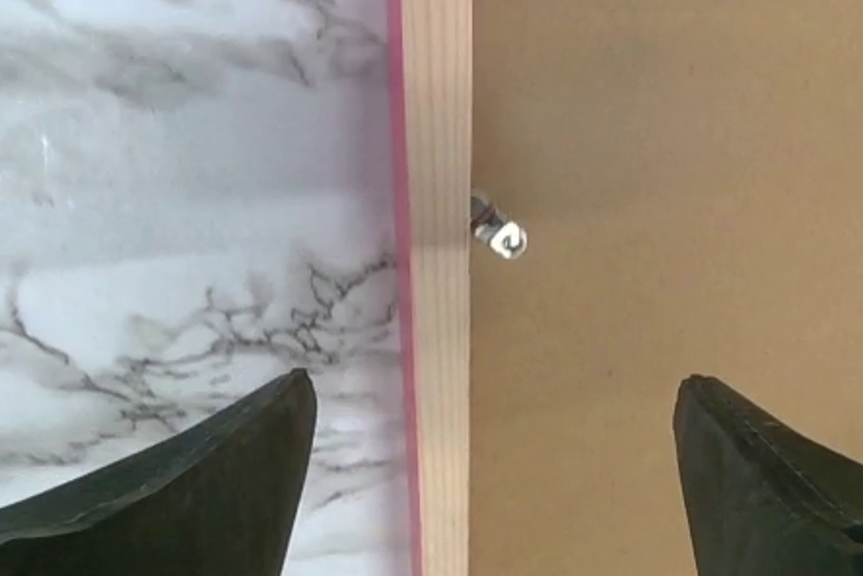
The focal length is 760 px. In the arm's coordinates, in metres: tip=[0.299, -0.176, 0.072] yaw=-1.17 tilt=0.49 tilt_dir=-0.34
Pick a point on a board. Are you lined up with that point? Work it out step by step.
Board: pixel (780, 115)
Going straight down, the gripper lands at: (442, 288)
Offset right in the picture ≈ 0.095 m
Offset up in the picture ≈ 0.032 m
Picture right, in the arm's axes = (cos(yaw), sin(yaw)) = (cos(-1.17), sin(-1.17)) = (0.390, -0.921)
Picture up, in the arm's axes = (-sin(yaw), cos(yaw)) = (0.921, 0.390)
Move = offset right × picture right + offset up × picture up = 0.095 × (0.390, -0.921) + 0.032 × (0.921, 0.390) = (0.067, -0.075) m
New position = tip + move = (0.299, -0.176) + (0.067, -0.075) = (0.366, -0.251) m
Distance to move = √(0.067² + (-0.075)²) = 0.101 m
Lined up (within 0.02 m)? 0.101 ≥ 0.02, so no
